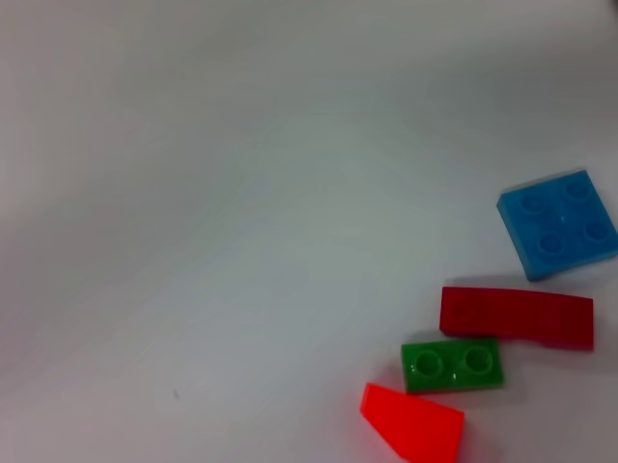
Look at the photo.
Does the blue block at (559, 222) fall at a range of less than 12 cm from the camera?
no
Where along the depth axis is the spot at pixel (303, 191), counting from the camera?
approx. 23.6 cm
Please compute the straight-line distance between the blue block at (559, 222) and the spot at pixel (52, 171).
approx. 20.6 cm
